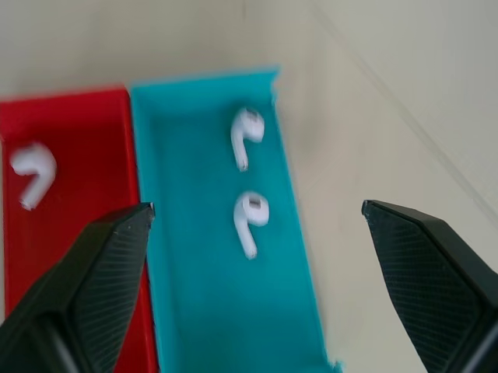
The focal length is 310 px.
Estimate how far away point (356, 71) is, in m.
0.21
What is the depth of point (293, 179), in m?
0.19
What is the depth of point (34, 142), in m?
0.18
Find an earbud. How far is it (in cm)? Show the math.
Location: (251, 210)
Opposite edges: (241, 243), (258, 194)
Size in pixels = √((258 - 241)² + (243 - 194)²) = 52 px
Physical size ≈ 2.9 cm
Distance from the camera = focal length × physical size / size in pixels = 310 × 2.9 / 52 = 17.3 cm
